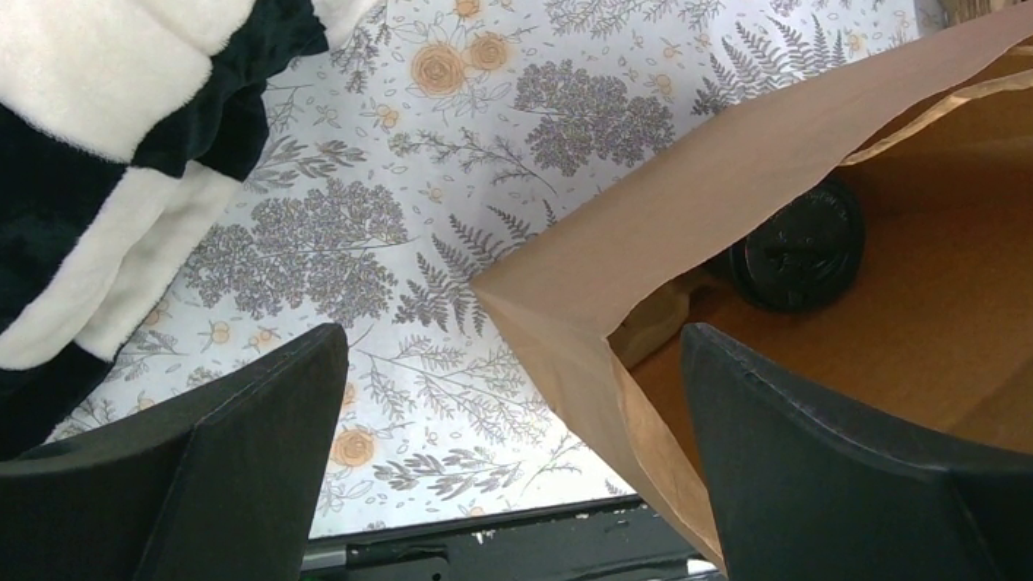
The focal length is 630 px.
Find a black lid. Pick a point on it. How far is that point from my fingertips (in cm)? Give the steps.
Where the fingertips would meet: at (516, 328), depth ≈ 14.9 cm
Black lid: at (792, 264), depth ≈ 37.3 cm
Forward = object depth - fingertip depth = 37.3 - 14.9 = 22.4 cm
Right of the fingertips ≈ 16.1 cm
Down from the fingertips ≈ -0.9 cm
Total distance = √(forward² + right² + down²) = √(22.4² + 16.1² + (-0.9)²) = 27.6 cm
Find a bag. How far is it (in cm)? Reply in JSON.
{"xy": [976, 124], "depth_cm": 31.4}
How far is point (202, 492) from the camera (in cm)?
8.0
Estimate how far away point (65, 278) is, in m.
0.345
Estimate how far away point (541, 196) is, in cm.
48.2
